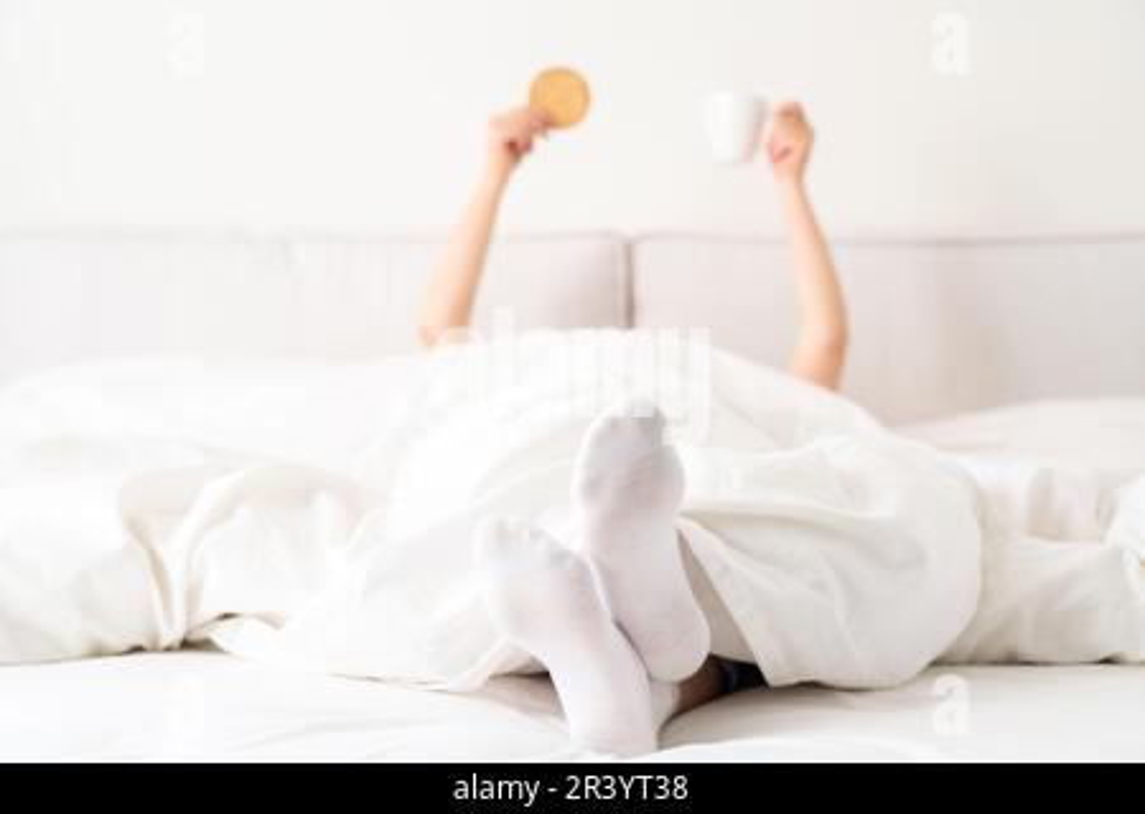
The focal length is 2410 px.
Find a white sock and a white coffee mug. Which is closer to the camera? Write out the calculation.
White sock: at (639, 538), depth ≈ 214.4 cm
White coffee mug: at (734, 125), depth ≈ 319.1 cm
Comparison: 214.4 < 319.1
Closer to the camera: white sock
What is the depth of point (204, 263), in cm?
328.5
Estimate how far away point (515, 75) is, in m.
3.54
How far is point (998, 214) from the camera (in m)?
3.54
